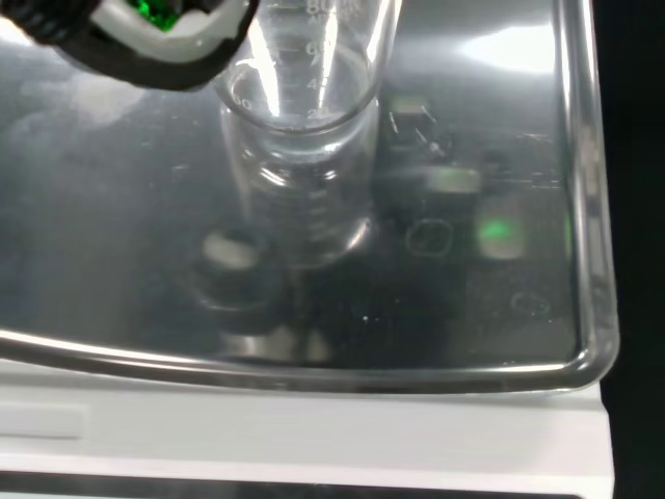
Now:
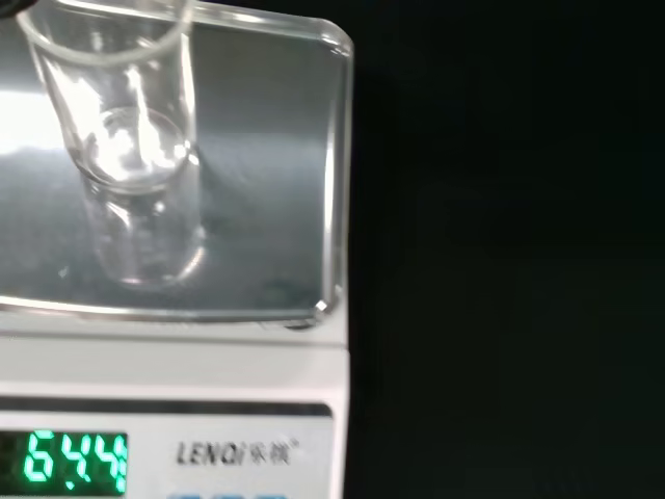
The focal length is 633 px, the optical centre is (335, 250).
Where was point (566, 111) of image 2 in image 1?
out of view
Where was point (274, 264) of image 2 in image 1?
[500, 289]
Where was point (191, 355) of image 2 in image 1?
[379, 419]
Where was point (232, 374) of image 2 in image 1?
[439, 451]
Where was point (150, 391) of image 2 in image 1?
[325, 474]
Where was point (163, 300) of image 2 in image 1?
[342, 349]
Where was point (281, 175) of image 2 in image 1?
[497, 143]
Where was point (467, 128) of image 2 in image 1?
out of view
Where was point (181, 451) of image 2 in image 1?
out of view
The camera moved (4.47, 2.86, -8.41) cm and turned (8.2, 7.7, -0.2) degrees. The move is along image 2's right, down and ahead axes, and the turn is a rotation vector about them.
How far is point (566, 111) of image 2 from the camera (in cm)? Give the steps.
Same point in image 1: out of view, so can't triangulate
Depth ≈ 36.3 cm
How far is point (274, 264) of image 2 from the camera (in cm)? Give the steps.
Same point in image 1: (500, 289)
Lens distortion: small
With the camera's turn undone = (500, 289) rotated by (-8.2, -7.7, 0.2) degrees = (414, 380)
Disparity in x = 414 - 274 = 140 px
Pixels from centre = 414 - 335 = 79 px
Depth = (focal length · move right - pixels from centre · move ahead) / disparity = (633 · 4.47 - 79 · (-8.41)) / 140 = (2829.51 - (-664.39)) / 140 = 3493.9 / 140 = 25.0 cm
